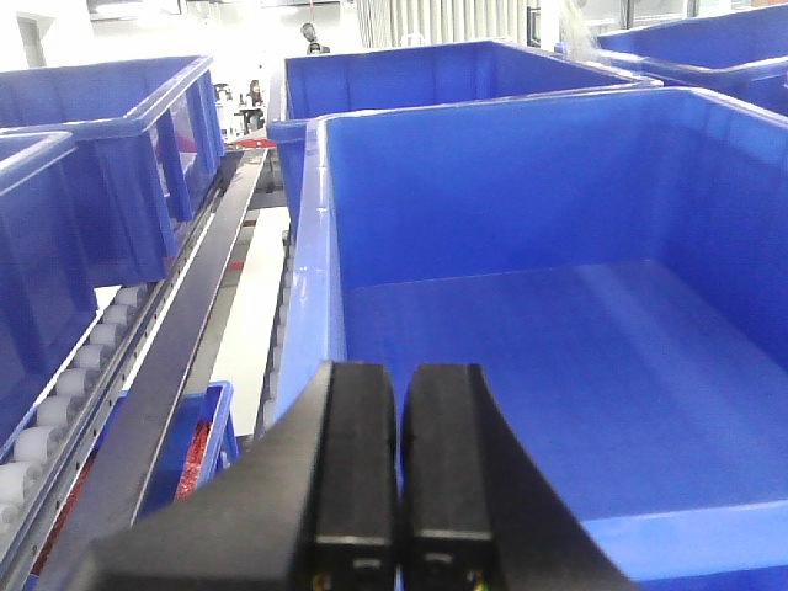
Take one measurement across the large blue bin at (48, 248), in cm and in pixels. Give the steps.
Physical size ~ 19.0 cm
Edges: (48, 134), (48, 381)
Apparent size = 381 - 134 = 247 px
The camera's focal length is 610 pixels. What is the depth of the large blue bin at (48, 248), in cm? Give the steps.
Depth = focal length * physical size / apparent size = 610 * 19.0 / 247 = 46.9 cm
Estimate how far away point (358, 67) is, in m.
0.954
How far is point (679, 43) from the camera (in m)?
0.887
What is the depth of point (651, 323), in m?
0.485
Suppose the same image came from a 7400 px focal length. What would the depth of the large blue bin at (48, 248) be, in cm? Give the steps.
Depth = focal length * physical size / apparent size = 7400 * 19.0 / 247 = 569.2 cm
